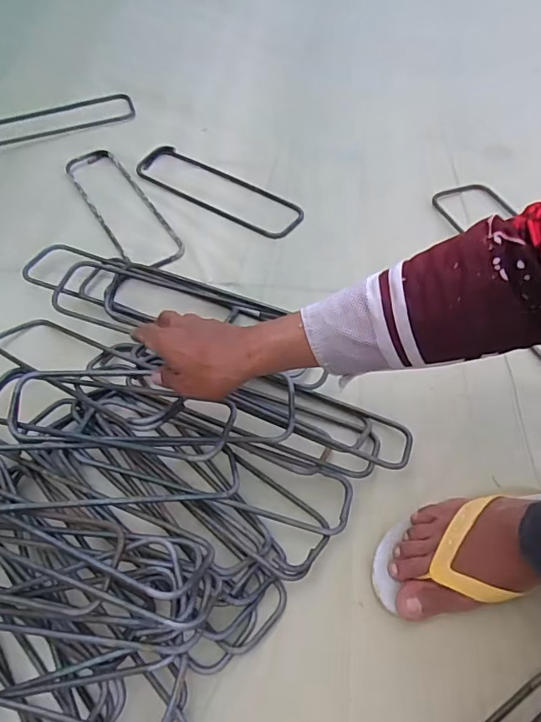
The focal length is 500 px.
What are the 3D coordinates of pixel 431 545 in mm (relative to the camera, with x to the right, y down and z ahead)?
(156, 179, 479)

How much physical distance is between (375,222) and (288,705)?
2.178 feet

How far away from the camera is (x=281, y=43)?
1.200 m

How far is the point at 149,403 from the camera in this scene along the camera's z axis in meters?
0.567

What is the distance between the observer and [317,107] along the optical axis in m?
1.193

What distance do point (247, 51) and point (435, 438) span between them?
1015 millimetres

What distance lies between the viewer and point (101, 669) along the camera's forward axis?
1.332 ft

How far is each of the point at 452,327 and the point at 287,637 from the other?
0.328 m

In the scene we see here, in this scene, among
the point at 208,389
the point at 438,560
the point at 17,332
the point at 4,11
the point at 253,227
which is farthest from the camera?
the point at 4,11

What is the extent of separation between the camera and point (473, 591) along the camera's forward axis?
453mm

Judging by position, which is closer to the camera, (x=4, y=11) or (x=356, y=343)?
(x=356, y=343)

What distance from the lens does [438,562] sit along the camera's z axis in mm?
466

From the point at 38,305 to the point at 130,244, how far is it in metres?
0.168

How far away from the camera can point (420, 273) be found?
37.4 centimetres

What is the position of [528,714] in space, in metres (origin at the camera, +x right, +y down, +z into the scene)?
(0.227, 0.310, 0.428)

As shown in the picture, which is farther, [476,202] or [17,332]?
[476,202]

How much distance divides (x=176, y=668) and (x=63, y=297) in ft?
1.555

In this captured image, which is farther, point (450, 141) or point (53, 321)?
point (450, 141)

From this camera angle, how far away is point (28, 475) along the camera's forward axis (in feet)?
1.734

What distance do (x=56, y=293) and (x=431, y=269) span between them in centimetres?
48.5

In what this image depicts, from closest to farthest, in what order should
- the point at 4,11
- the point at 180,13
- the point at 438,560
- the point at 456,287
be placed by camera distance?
the point at 456,287 → the point at 438,560 → the point at 180,13 → the point at 4,11

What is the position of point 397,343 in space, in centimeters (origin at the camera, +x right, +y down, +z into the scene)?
(9.9, -1.3, 39.3)

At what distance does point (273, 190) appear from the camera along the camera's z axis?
822 millimetres
